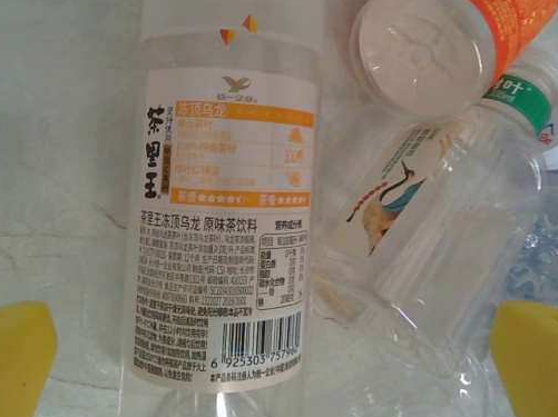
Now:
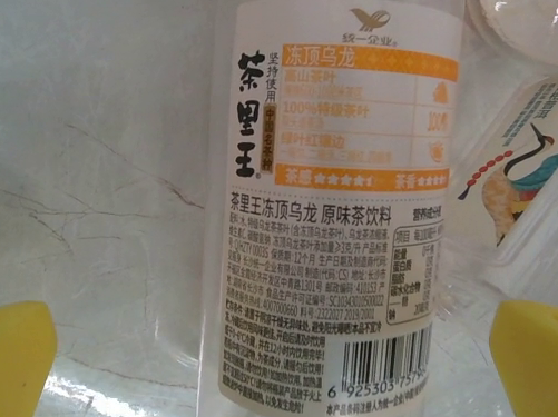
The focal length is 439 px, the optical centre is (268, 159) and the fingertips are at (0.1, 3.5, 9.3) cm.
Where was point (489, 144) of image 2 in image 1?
[372, 177]
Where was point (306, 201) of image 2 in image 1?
[192, 215]
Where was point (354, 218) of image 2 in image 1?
[228, 227]
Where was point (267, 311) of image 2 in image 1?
[165, 301]
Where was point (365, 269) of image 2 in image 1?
[238, 265]
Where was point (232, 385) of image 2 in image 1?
[140, 364]
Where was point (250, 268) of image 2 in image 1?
[153, 268]
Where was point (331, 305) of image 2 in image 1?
[212, 293]
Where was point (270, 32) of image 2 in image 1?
[168, 92]
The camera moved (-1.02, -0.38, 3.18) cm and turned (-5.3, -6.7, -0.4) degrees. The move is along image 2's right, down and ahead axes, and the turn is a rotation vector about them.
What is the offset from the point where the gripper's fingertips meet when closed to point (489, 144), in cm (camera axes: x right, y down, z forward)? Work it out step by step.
In image 1: (372, 177)
Lens distortion: small
Without the rotation = (372, 177) rotated by (5.3, 6.7, 0.4) degrees = (428, 137)
Shift in x = 428 − 489 = -61 px
Pixels from centre = 428 − 268 = 160 px
Depth = (focal length × move right − pixels from centre × move ahead) / shift = (439 × (-1.02) − 160 × 3.18) / (-61) = (-447.78 − 508.8) / (-61) = -956.58 / (-61) = 15.7 cm
Right of the camera = (x − centre x) × depth / focal length = (489 − 268) × 15.7 / 439 = 7.9 cm
Down from the camera = (y − centre y) × depth / focal length = (144 − 159) × 15.7 / 439 = -0.5 cm
From the fingertips = (right, down, depth) − fingertips = (7.9, -0.5, 15.7) − (0.1, 3.5, 9.3) = (7.8, -4.0, 6.4) cm
Between the fingers? no
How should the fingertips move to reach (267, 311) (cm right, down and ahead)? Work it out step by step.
In image 1: (165, 301)
Lens distortion: small
Without the rotation = (165, 301) rotated by (5.3, 6.7, 0.4) degrees = (219, 254)
Shift in y = 254 − 311 = -57 px
Pixels from centre = 254 − 159 = 95 px
Depth = (focal length × move down − pixels from centre × move ahead) / shift = (439 × (-0.38) − 95 × 3.18) / (-57) = (-166.82 − 302.1) / (-57) = -468.92 / (-57) = 8.2 cm
Right of the camera = (x − centre x) × depth / focal length = (267 − 268) × 8.2 / 439 = 0.0 cm
Down from the camera = (y − centre y) × depth / focal length = (311 − 159) × 8.2 / 439 = 2.8 cm
From the fingertips = (right, down, depth) − fingertips = (0.0, 2.8, 8.2) − (0.1, 3.5, 9.3) = (-0.1, -0.7, -1.1) cm
Between the fingers? maybe
